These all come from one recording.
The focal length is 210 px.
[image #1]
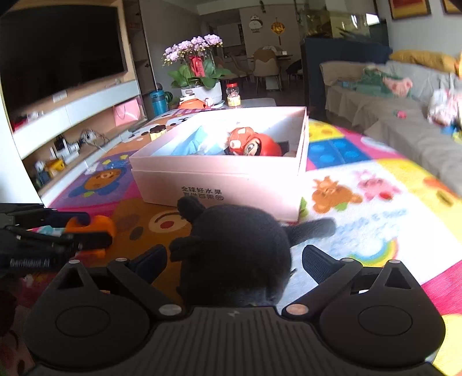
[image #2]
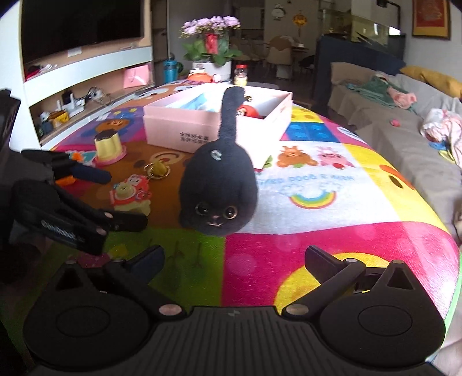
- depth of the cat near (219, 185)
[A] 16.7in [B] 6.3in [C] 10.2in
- B
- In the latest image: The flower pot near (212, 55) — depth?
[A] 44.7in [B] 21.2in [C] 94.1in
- A
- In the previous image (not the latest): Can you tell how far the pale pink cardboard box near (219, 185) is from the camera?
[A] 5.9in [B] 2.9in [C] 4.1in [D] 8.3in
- D
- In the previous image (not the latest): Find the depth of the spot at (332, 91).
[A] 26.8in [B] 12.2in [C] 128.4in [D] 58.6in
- D
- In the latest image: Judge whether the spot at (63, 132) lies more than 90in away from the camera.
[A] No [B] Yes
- A
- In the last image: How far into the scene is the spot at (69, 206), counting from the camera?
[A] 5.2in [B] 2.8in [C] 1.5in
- A
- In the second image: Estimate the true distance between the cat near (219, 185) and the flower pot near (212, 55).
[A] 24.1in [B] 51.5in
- B
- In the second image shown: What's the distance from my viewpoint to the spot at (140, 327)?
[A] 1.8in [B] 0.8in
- A
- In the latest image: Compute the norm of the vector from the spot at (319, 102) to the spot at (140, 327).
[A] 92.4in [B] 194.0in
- A
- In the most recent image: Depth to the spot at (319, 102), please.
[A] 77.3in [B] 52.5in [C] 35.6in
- A
